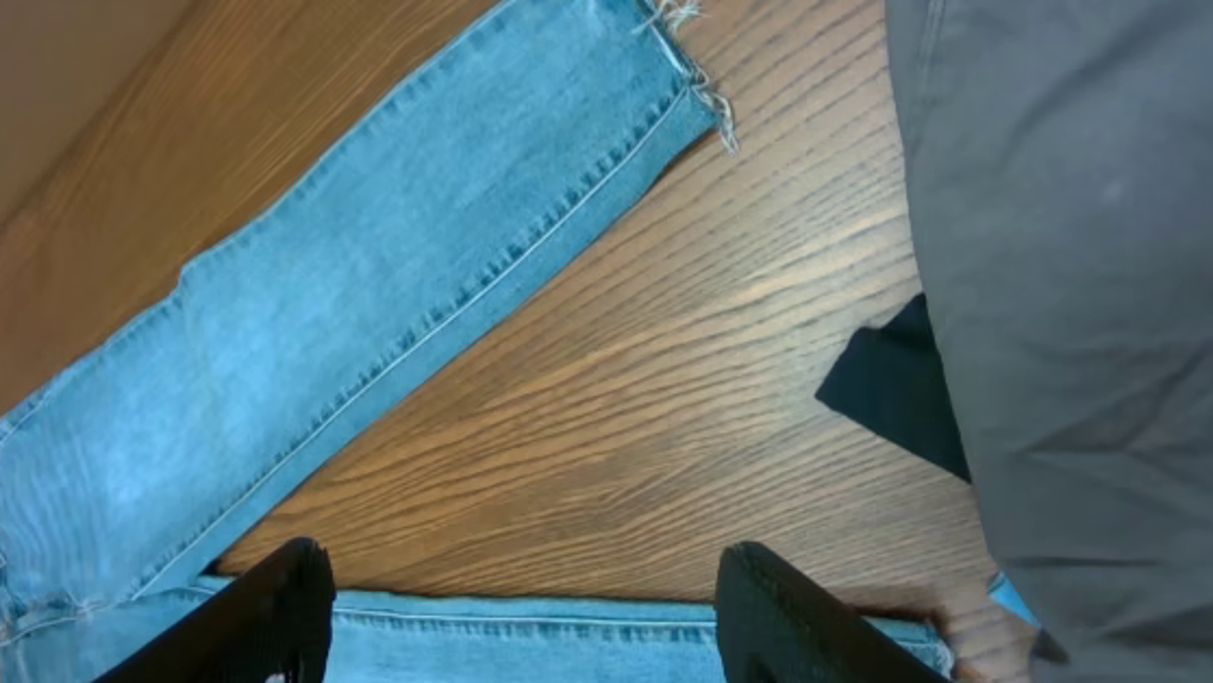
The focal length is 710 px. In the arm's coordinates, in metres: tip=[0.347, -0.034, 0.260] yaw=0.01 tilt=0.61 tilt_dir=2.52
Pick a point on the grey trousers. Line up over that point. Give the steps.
Grey trousers: at (1057, 25)
Going straight down, the gripper lands at: (806, 352)
Offset right in the picture: about 0.085 m
Offset up in the picture: about 0.132 m
Picture right, in the arm's axes = (cos(yaw), sin(yaw)) = (cos(0.01), sin(0.01)) = (1.000, 0.010)
Picture up, in the arm's axes = (-sin(yaw), cos(yaw)) = (-0.010, 1.000)
Move = offset right * picture right + offset up * picture up = 0.085 * (1.000, 0.010) + 0.132 * (-0.010, 1.000) = (0.084, 0.133) m
Goal = tip + move = (0.347, -0.034) + (0.084, 0.133) = (0.431, 0.099) m
Distance to move = sqrt(0.084^2 + 0.133^2) = 0.157 m
Lined up already (within 0.02 m)? 0.157 >= 0.02, so no
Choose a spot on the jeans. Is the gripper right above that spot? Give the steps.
Jeans: at (511, 148)
Going straight down, the gripper lands at: (806, 352)
Offset right in the picture: about -0.163 m
Offset up in the picture: about 0.104 m
Picture right, in the arm's axes = (cos(yaw), sin(yaw)) = (cos(0.01), sin(0.01)) = (1.000, 0.010)
Picture up, in the arm's axes = (-sin(yaw), cos(yaw)) = (-0.010, 1.000)
Move = offset right * picture right + offset up * picture up = -0.163 * (1.000, 0.010) + 0.104 * (-0.010, 1.000) = (-0.164, 0.102) m
Goal = tip + move = (0.347, -0.034) + (-0.164, 0.102) = (0.183, 0.068) m
Distance to move = sqrt((-0.164)^2 + 0.102^2) = 0.193 m
Lined up (within 0.02 m)? 0.193 >= 0.02, so no
